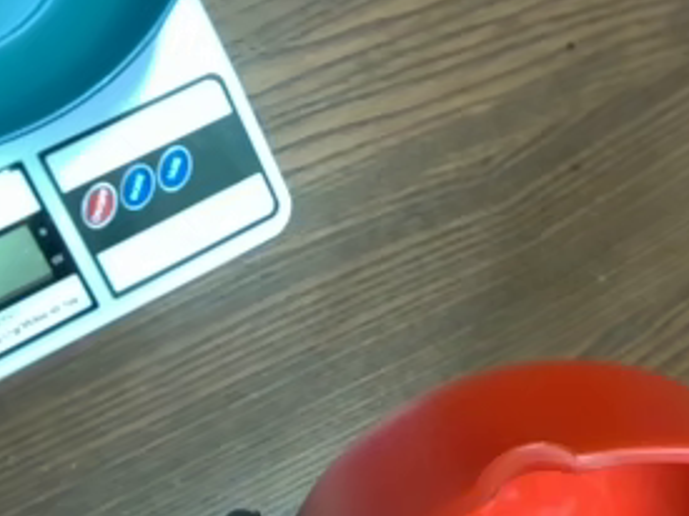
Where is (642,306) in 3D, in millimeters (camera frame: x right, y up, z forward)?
(130, -21, 362)

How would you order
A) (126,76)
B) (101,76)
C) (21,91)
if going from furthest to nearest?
(126,76) > (21,91) > (101,76)

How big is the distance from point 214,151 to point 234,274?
4.9cm

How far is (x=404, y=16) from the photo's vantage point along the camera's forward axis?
32.7 cm

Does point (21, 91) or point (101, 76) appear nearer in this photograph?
point (101, 76)

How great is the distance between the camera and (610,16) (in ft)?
1.167

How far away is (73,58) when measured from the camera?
0.750 feet

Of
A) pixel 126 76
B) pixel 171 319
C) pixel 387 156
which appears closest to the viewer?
pixel 126 76

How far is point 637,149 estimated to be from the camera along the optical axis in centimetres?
36.0

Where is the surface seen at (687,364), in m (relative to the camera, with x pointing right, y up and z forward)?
(0.152, -0.047, 0.369)

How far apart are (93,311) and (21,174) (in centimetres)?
5.2

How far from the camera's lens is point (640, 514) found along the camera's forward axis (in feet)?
0.312

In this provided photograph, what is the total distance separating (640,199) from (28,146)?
252mm

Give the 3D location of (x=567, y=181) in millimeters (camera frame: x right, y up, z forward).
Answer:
(94, 32, 350)

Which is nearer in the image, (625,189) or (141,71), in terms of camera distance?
(141,71)

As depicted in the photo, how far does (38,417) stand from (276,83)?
0.151 metres

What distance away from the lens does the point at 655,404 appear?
7.4 centimetres

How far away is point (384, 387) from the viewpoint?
1.068 feet

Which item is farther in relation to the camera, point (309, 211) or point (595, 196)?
point (595, 196)

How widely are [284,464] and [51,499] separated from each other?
87 mm

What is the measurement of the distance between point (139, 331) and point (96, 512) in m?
0.068

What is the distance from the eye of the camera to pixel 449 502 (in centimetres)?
6.5

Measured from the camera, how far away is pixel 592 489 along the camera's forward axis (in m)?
0.093
